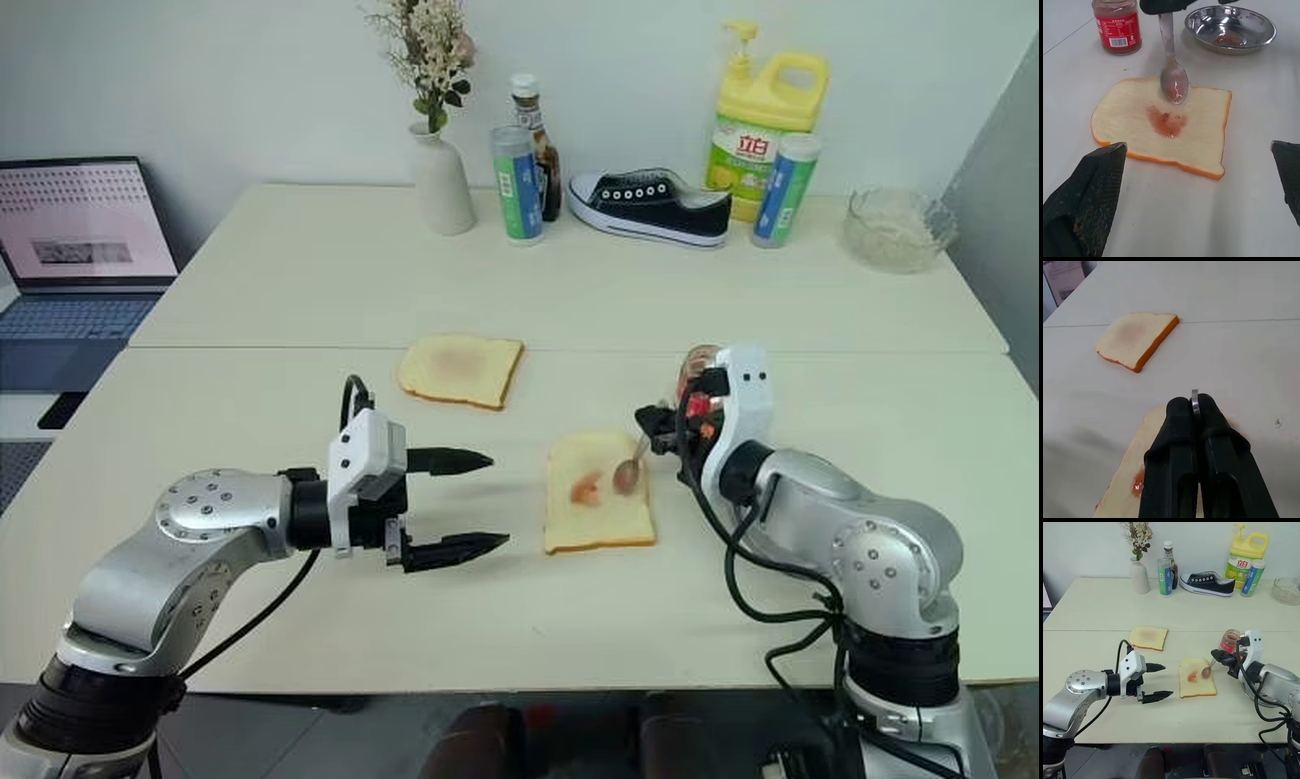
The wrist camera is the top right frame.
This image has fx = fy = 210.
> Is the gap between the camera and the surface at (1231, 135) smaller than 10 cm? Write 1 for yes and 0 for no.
0
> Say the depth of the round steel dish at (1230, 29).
approximately 36.1 cm
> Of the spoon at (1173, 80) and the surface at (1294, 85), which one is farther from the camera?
the surface at (1294, 85)
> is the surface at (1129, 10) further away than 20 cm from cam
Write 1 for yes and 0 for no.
1
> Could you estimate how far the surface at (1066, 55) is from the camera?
approximately 32.1 cm
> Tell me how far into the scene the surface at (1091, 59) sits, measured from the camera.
approximately 31.2 cm
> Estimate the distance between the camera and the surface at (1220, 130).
approximately 21.4 cm
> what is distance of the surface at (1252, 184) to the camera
approximately 18.5 cm
